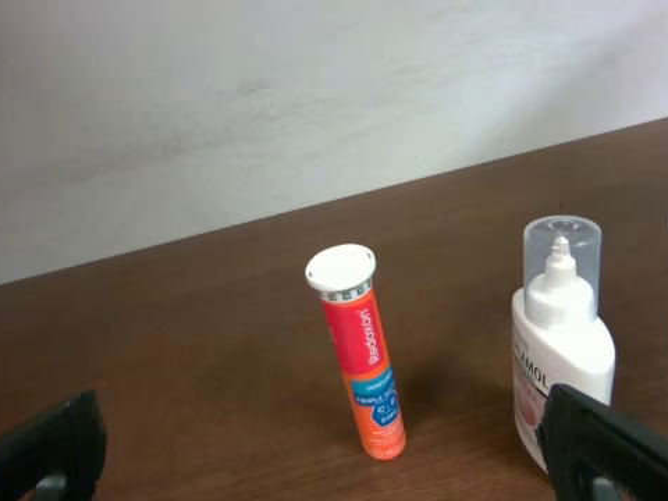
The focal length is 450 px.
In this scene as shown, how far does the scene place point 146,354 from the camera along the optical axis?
0.43 metres

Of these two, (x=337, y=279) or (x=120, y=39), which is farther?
(x=120, y=39)

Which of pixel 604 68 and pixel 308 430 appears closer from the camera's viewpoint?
pixel 308 430

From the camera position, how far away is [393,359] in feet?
1.13

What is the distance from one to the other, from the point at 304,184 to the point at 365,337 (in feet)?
1.41

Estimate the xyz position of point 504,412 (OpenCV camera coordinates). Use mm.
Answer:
(107, 102, 283)

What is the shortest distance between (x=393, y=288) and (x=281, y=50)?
0.33 meters

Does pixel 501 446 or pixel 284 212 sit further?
pixel 284 212

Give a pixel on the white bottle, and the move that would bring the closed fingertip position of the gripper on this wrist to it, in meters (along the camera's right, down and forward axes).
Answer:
(561, 341), offset (0.103, 0.007, 0.106)

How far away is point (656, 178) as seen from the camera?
1.583 ft

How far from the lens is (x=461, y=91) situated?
0.59 meters

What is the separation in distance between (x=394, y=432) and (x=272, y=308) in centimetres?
20.8

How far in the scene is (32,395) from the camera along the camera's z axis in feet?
1.34

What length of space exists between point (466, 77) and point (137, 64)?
41.2 cm

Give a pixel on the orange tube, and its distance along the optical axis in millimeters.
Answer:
(355, 352), 231 millimeters

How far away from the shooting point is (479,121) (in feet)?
1.99

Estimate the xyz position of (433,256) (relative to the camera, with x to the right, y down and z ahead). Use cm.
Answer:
(9.9, 0.6, 45.3)

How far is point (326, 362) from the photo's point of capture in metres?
0.36

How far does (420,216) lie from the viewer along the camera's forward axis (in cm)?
53.2
